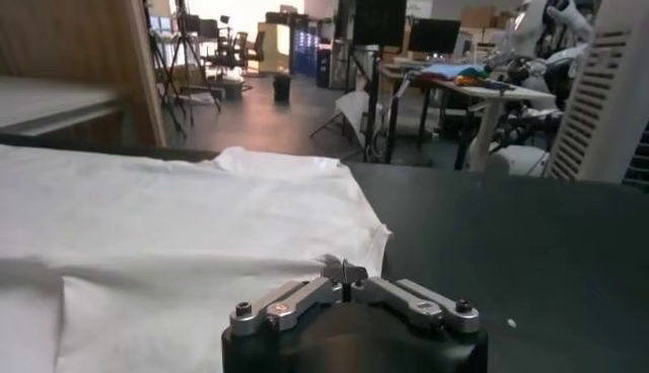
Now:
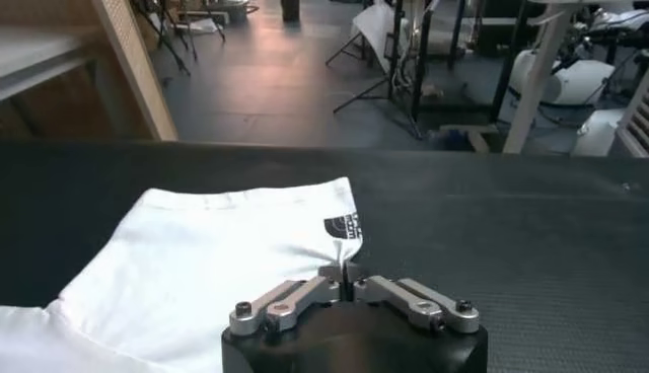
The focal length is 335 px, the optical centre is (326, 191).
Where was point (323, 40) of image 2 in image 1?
[309, 117]
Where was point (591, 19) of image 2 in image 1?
[520, 113]
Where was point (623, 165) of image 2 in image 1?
[482, 175]
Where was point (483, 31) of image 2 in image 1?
[446, 120]
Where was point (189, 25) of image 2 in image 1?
[189, 96]
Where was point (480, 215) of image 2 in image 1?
[392, 189]
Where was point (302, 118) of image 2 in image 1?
hidden
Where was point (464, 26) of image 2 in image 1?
[431, 115]
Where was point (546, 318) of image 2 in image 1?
[414, 224]
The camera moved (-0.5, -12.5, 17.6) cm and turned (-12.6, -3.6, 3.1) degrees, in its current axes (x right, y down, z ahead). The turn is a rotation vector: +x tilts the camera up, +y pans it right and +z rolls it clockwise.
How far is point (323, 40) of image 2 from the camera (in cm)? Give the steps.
Match in image 1: (309, 117)
Lens distortion: small
With the camera's turn undone = (309, 117) rotated by (12.6, 3.6, -3.1) degrees = (323, 35)
Parallax in y = 35 - 40 = -5 px, too small to triangulate
Estimated depth ≈ 365.5 cm
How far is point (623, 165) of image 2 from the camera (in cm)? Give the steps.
Match in image 1: (482, 175)
Lens distortion: small
With the camera's turn undone = (482, 175) rotated by (12.6, 3.6, -3.1) degrees = (512, 88)
Parallax in x = 512 - 623 = -111 px
Pixels from centre = 512 - 326 = 186 px
Depth = (focal length × move right - pixels from centre × move ahead) / parallax = (335 × (-0.5) - 186 × 17.6) / (-111) = (-167.5 - 3273.6) / (-111) = -3441.1 / (-111) = 31.0 cm
